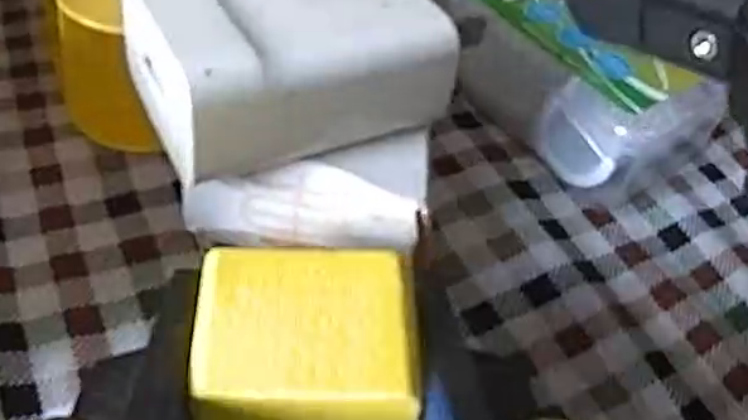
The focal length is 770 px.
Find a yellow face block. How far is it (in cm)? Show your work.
Location: (308, 384)
Endpoints: (189, 368), (418, 368)
Span in the image = 418 - 189 = 229 px
Actual span ≈ 2.9 cm
Distance from the camera = focal length · actual span / span in the image = 770 · 2.9 / 229 = 9.8 cm
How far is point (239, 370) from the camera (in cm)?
9.3
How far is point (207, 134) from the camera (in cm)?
11.0
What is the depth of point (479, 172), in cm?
16.5
